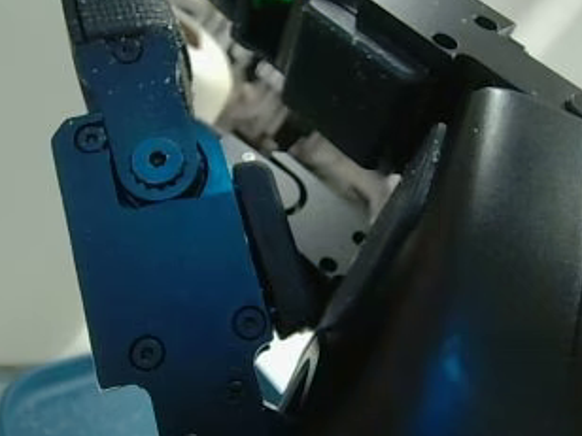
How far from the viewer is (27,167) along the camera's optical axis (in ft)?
0.761

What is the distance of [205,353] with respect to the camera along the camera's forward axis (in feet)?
0.237

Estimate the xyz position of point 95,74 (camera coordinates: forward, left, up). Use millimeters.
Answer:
(78, 27, 20)

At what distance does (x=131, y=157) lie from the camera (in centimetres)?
7.6

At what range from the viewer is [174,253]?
2.92 inches

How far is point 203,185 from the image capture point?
0.248 ft

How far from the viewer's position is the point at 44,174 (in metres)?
0.236

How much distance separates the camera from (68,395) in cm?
25.4

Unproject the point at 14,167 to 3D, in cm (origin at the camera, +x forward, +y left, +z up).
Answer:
(23.1, 11.2, 2.1)

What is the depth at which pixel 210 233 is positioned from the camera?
7.5 cm

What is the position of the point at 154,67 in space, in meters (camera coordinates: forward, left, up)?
(0.078, 0.019, 0.021)

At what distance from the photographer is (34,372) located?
24.4 cm
